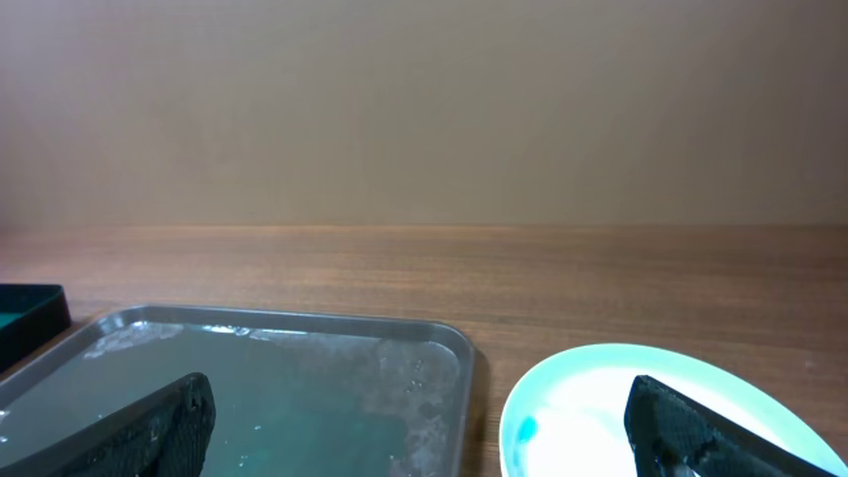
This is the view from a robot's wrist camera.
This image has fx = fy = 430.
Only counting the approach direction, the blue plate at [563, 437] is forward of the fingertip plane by 13.2 centimeters.
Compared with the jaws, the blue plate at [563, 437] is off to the right.
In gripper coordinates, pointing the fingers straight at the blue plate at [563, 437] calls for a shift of 9.5 centimeters to the right and 16.9 centimeters down.
